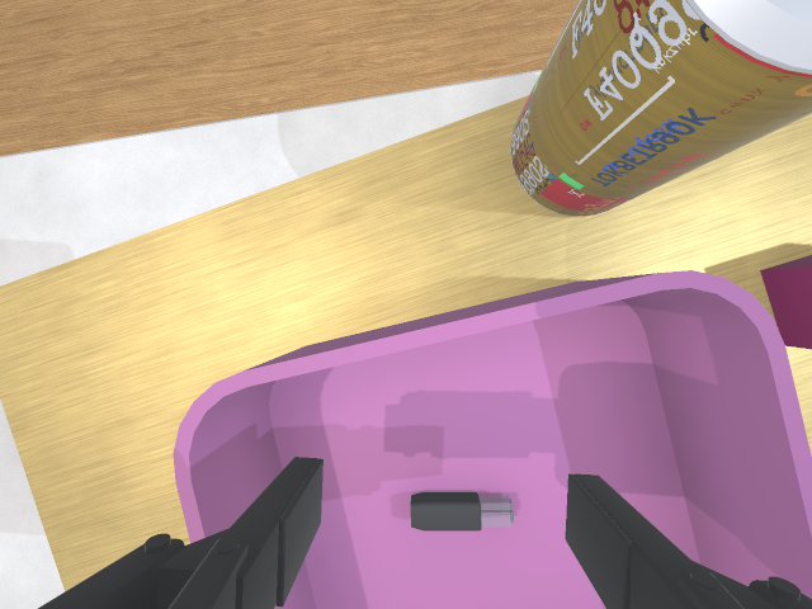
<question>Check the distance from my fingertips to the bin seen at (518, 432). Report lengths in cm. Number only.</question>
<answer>7.0</answer>
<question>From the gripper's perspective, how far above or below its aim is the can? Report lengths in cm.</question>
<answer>up by 11.5</answer>
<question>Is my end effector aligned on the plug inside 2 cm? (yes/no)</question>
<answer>no</answer>
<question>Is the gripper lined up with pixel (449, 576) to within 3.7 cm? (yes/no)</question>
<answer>no</answer>
